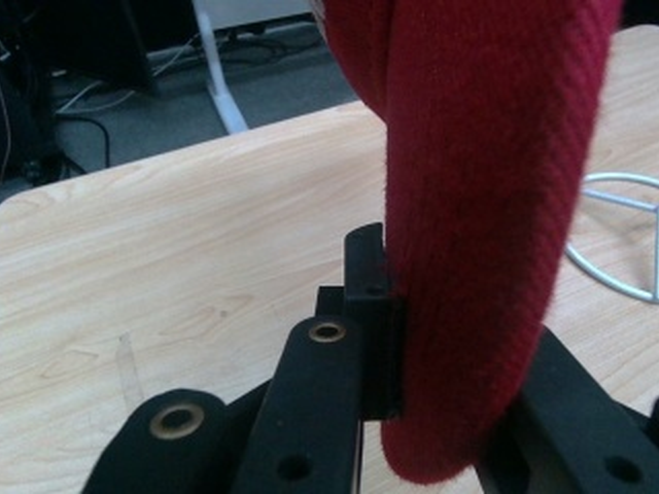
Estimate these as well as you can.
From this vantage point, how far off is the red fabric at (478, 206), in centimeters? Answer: Roughly 5.6 cm from the viewpoint.
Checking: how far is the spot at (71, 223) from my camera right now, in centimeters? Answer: It's about 36.5 cm away.
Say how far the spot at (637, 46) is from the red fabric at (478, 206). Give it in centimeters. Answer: Somewhere around 65.7 cm.
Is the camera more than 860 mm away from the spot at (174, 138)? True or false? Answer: true
